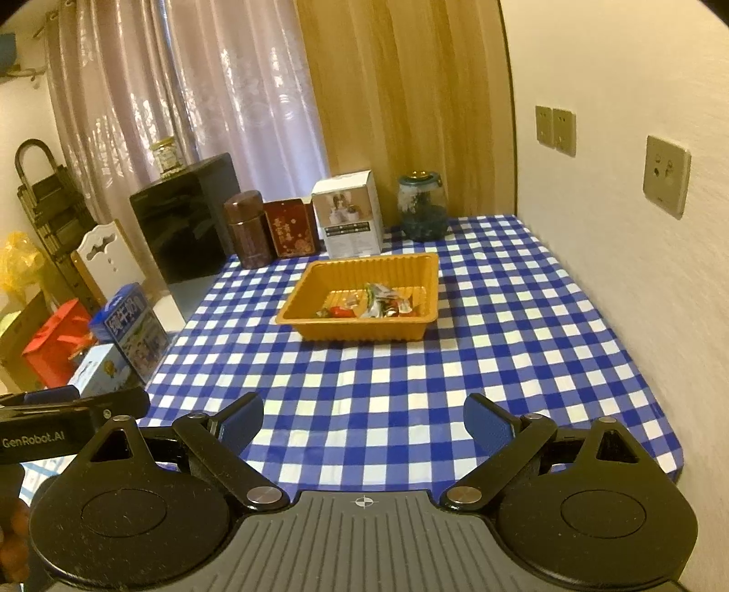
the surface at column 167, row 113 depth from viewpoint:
136.1 cm
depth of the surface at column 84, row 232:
172.7 cm
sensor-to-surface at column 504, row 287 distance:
63.7 cm
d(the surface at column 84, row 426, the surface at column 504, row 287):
67.4 cm
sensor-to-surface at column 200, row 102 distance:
138.9 cm
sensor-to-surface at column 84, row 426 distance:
12.7 cm
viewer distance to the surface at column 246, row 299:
77.0 cm
